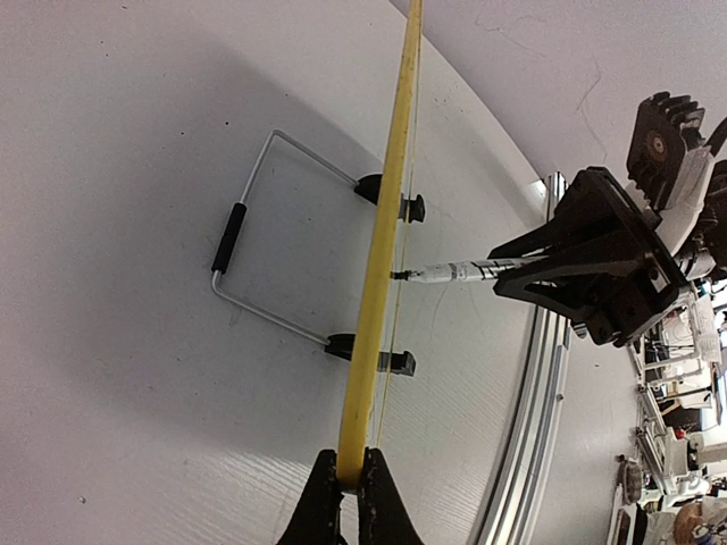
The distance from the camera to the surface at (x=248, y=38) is 0.350 m.
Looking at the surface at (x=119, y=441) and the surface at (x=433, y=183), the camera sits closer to the surface at (x=119, y=441).
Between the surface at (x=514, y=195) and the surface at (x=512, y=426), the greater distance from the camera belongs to the surface at (x=514, y=195).
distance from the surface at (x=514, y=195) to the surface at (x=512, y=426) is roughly 0.361 m
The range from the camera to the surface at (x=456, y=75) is 0.620 m.
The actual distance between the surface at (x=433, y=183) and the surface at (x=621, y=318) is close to 0.296 m.
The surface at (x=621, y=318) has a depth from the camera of 0.192 m.
